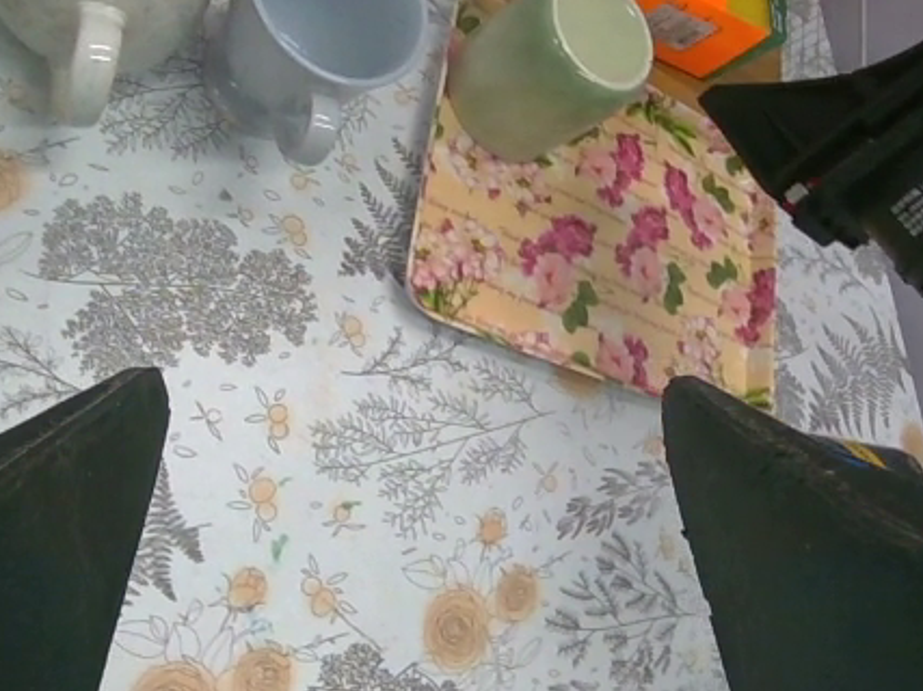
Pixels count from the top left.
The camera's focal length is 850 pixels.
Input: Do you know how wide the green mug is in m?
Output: 0.079 metres
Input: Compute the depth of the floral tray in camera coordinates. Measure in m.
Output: 0.544 metres
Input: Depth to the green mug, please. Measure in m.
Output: 0.436 metres
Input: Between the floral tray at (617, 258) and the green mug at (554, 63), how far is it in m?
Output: 0.155 metres
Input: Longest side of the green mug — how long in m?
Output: 0.116 metres
